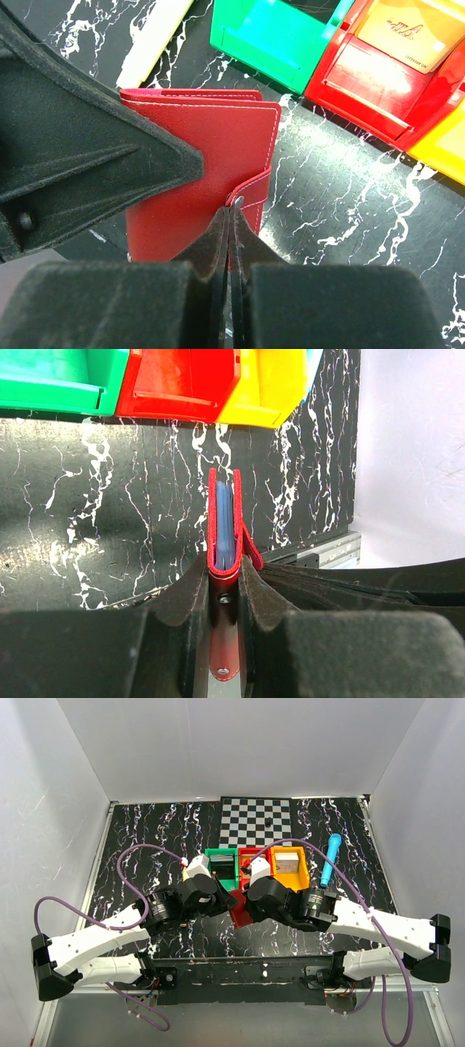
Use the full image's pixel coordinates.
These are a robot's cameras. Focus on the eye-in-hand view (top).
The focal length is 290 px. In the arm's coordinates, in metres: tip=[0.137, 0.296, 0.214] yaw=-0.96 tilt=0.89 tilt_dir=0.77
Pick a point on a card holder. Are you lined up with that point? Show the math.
Card holder: pixel (229, 138)
Where the gripper would land if it went straight down: (262, 195)
Error right in the picture ≈ 0.001 m
Error up in the picture ≈ 0.038 m
Picture right, in the arm's axes = (cos(yaw), sin(yaw)) = (cos(-0.96), sin(-0.96)) = (0.574, -0.819)
Picture up, in the arm's axes = (-sin(yaw), cos(yaw)) = (0.819, 0.574)
Move = error right × picture right + error up × picture up = 0.001 × (0.574, -0.819) + 0.038 × (0.819, 0.574) = (0.032, 0.021) m
Goal = tip + move = (0.137, 0.296) + (0.032, 0.021) = (0.169, 0.317) m
Distance to move = √(0.032² + 0.021²) = 0.038 m
Lined up (within 0.02 m)? 0.038 ≥ 0.02, so no
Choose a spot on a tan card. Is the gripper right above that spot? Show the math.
Tan card: pixel (403, 32)
Where the gripper would land if it went straight down: (262, 195)
Error right in the picture ≈ 0.148 m
Error up in the picture ≈ 0.172 m
Picture right, in the arm's axes = (cos(yaw), sin(yaw)) = (cos(-0.96), sin(-0.96)) = (0.574, -0.819)
Picture up, in the arm's axes = (-sin(yaw), cos(yaw)) = (0.819, 0.574)
Move = error right × picture right + error up × picture up = 0.148 × (0.574, -0.819) + 0.172 × (0.819, 0.574) = (0.226, -0.022) m
Goal = tip + move = (0.137, 0.296) + (0.226, -0.022) = (0.363, 0.274) m
Distance to move = √(0.226² + (-0.022)²) = 0.227 m
Lined up (within 0.02 m)? 0.227 ≥ 0.02, so no
